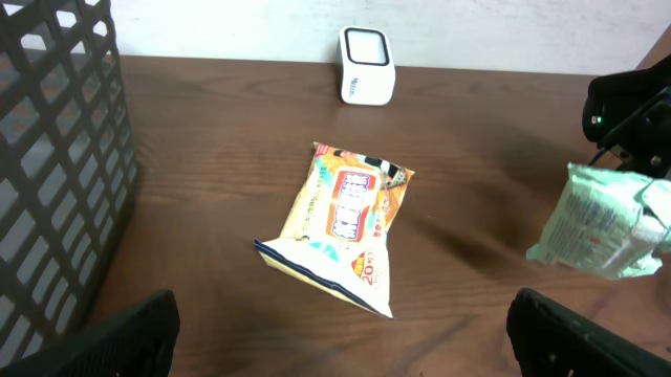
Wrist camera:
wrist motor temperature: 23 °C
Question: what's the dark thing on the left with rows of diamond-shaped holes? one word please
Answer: basket

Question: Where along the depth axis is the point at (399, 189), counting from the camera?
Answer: 15.6 inches

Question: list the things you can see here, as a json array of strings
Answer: ["dark basket with holes", "orange and white packet", "pale green packet", "small white cube-shaped device", "black gripper", "brown wooden table"]

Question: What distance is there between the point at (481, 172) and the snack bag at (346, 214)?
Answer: 9.8 inches

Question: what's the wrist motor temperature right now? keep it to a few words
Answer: 23 °c

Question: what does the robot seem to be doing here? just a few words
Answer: picking up packets from a table

